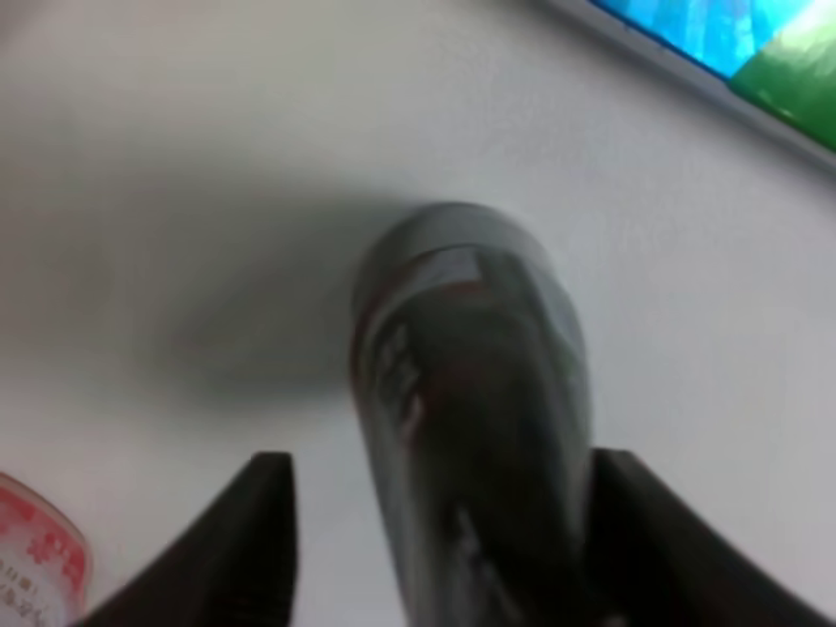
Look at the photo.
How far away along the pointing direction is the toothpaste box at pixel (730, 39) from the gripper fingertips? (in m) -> approx. 0.027 meters
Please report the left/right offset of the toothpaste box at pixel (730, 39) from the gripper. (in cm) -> right 4.5 centimeters
